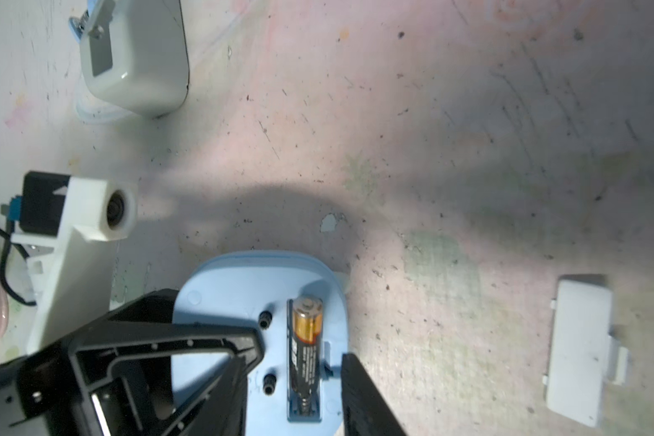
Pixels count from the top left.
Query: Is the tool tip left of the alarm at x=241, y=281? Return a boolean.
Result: false
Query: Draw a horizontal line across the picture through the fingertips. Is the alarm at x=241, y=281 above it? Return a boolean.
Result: true
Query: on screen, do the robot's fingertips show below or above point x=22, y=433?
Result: above
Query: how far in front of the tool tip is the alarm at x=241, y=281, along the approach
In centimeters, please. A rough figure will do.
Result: 4cm
